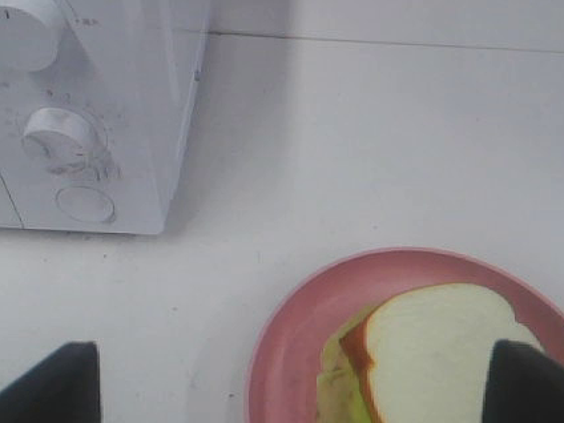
sensor-to-spot at pixel x=281, y=31 distance: 0.622 metres
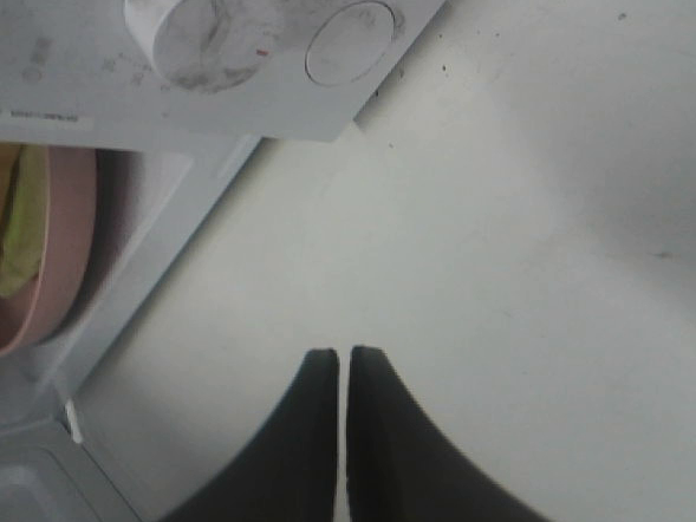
sensor-to-spot at pixel x=305, y=12 distance: 0.178 metres
